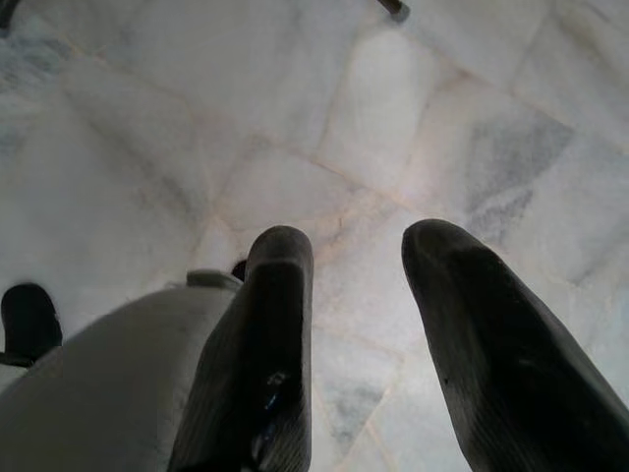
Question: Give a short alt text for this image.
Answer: Gripper above a marble-patterned floor

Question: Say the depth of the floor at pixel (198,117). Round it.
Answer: It's roughly 64 centimeters from the lens.

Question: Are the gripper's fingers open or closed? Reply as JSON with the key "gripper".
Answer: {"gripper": "open"}

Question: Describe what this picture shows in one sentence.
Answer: Two dark gripper fingers point out over a pale marble-like tiled floor, with a light grey rounded shape at the lower left and small dark objects near the edges.

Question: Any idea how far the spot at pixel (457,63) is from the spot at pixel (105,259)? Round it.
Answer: Best guess: 66 centimeters.

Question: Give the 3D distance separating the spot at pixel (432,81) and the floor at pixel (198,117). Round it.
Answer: Just about 40 centimeters.

